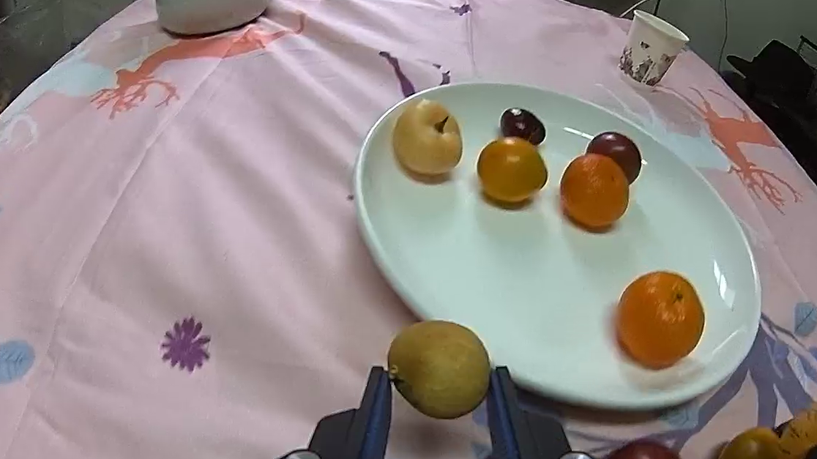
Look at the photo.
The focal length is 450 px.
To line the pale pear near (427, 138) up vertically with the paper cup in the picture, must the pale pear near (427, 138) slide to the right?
yes

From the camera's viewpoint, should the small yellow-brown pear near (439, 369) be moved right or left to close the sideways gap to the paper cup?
right

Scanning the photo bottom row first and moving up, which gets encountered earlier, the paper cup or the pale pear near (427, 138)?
the pale pear

